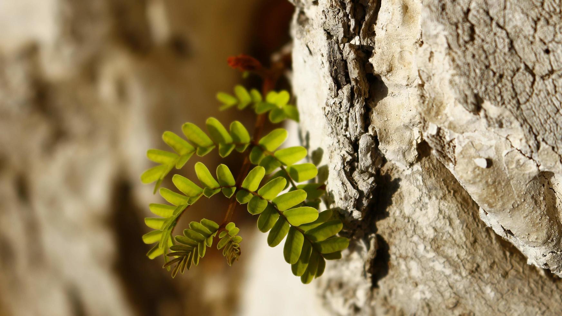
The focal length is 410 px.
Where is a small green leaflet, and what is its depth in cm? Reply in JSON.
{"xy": [293, 245], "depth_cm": 10.6}
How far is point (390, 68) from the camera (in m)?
0.10
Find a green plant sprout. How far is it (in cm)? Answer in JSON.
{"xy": [248, 188], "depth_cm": 11.0}
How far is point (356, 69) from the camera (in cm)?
10.5
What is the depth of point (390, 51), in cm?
10.3
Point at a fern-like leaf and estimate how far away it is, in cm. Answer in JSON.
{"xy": [191, 245], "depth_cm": 10.4}
